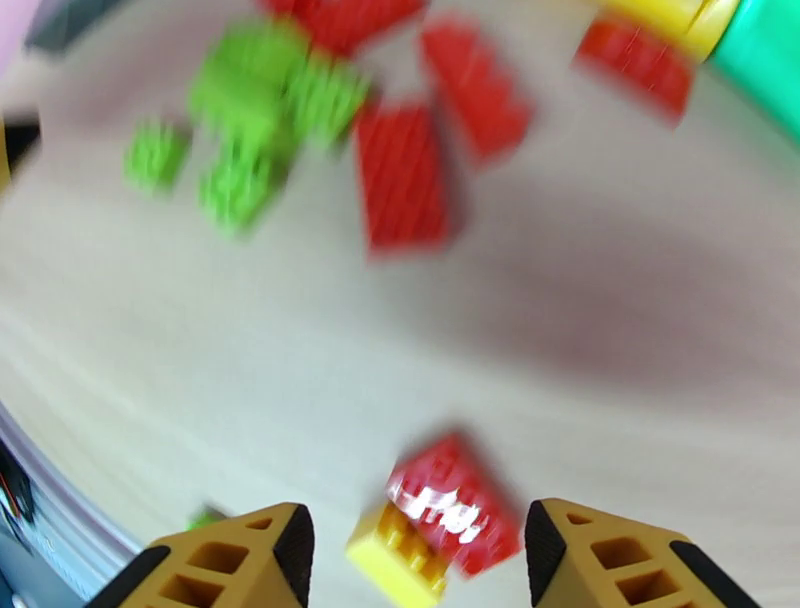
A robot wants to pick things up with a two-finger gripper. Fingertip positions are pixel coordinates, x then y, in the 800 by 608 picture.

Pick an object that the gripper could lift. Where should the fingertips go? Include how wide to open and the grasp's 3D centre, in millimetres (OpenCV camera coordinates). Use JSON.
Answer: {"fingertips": [[200, 144], [294, 23]], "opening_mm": 76, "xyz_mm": [-80, -112, 166]}

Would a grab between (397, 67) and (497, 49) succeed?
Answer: Yes

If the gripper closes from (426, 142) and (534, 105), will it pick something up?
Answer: Yes

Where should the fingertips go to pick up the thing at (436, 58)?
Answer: [[419, 117], [516, 84]]

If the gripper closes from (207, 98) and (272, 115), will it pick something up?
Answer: No

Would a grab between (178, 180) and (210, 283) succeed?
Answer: No

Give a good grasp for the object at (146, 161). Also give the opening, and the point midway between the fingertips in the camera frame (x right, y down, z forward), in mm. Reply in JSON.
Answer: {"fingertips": [[143, 226], [182, 102]], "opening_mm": 77, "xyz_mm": [-144, -87, 196]}

